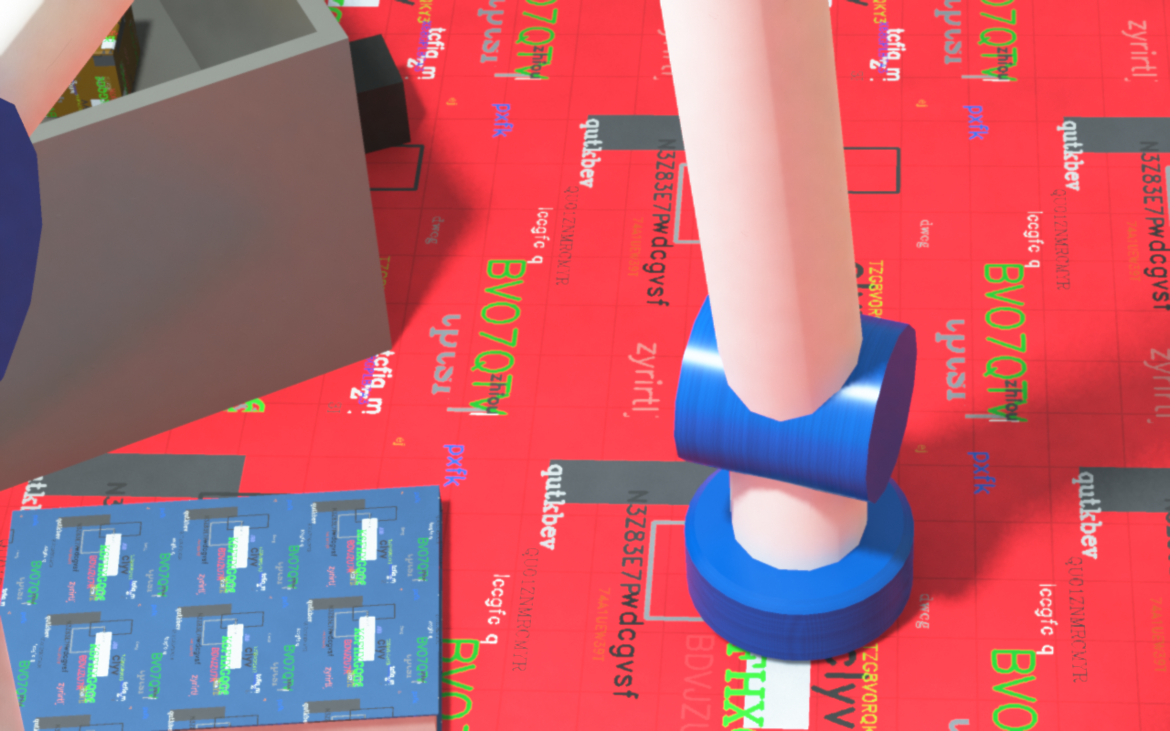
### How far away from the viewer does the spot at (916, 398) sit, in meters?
About 1.34m.

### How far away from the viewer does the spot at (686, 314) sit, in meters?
About 1.38m.

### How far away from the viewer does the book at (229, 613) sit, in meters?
About 1.26m.

